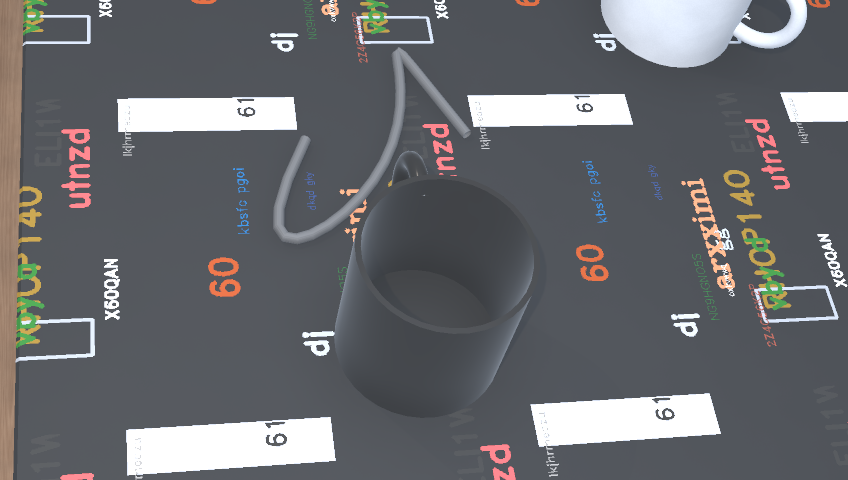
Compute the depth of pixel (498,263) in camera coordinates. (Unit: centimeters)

~69.1 cm

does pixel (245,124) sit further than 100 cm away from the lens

no

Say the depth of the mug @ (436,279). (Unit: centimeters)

~73.1 cm

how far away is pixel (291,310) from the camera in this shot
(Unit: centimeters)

~71.0 cm

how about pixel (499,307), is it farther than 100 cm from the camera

no

